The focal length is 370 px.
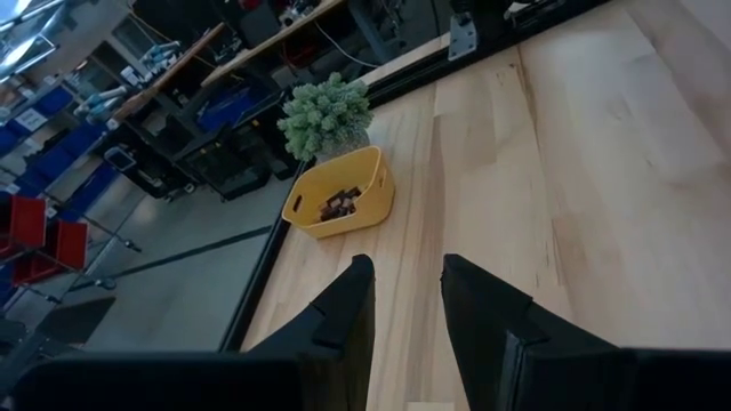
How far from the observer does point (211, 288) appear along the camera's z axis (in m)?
2.33

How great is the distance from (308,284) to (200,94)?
3.41 m

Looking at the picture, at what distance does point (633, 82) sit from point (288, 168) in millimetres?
2501

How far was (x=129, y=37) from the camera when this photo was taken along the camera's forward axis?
13.931 feet

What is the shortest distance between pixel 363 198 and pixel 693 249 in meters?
0.31

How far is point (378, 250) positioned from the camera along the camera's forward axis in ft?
1.47

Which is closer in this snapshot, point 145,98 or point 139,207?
point 145,98

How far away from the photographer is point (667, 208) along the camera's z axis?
29.3cm

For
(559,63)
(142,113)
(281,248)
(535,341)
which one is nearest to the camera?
(535,341)

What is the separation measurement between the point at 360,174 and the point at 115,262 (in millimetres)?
4075

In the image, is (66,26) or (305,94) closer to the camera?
(305,94)

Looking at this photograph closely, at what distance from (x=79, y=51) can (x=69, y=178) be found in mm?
1547

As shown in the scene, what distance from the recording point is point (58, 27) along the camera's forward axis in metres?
4.11

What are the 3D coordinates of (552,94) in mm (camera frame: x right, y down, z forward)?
(231, -144, 461)

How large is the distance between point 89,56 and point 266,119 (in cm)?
336.1

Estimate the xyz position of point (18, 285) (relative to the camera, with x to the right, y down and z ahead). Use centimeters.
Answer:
(-295.4, 65.3, 310.3)

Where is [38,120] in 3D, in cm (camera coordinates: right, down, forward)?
(-356.8, -95.8, 396.5)

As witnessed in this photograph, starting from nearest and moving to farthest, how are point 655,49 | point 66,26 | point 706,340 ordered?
point 706,340, point 655,49, point 66,26

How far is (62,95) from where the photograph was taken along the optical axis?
4.12 meters

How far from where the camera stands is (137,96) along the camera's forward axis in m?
3.13

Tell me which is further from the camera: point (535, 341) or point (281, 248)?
point (281, 248)

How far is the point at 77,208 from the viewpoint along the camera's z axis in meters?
3.75

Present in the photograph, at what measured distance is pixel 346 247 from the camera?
48.9 centimetres
